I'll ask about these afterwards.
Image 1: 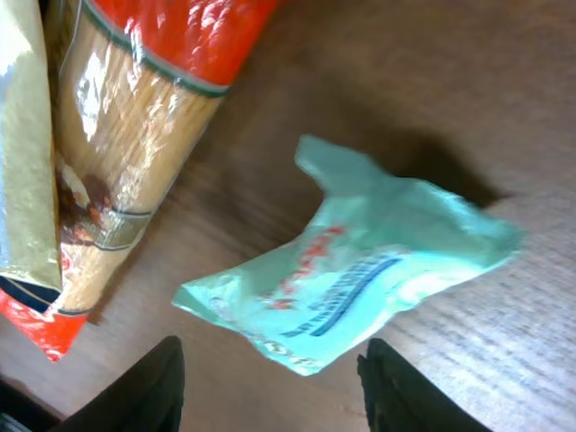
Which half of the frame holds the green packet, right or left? right
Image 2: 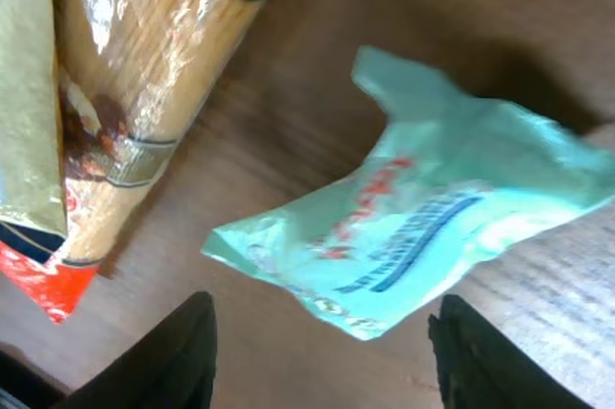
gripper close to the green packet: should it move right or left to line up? right
